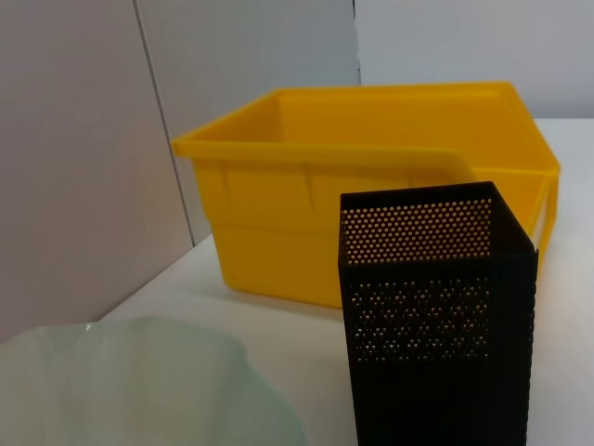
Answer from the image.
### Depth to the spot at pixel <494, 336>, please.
22 cm

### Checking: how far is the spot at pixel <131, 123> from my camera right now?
42 cm

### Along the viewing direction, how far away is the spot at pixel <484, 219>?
27 cm

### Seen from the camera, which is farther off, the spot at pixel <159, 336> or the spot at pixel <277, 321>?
the spot at pixel <277, 321>

